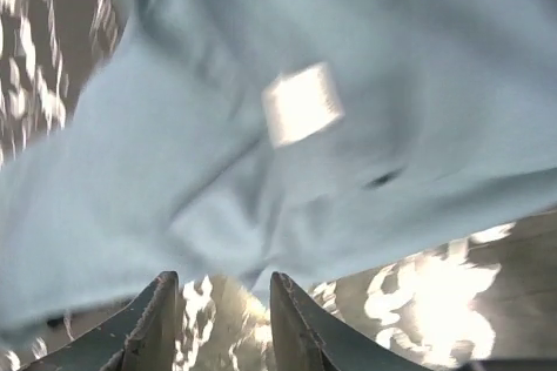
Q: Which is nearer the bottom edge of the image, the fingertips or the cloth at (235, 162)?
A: The fingertips
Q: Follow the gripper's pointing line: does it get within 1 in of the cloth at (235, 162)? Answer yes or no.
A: No
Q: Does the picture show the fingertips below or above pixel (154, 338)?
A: Above
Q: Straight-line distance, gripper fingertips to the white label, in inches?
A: 5.7
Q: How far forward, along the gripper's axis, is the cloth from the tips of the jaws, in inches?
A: 5.0
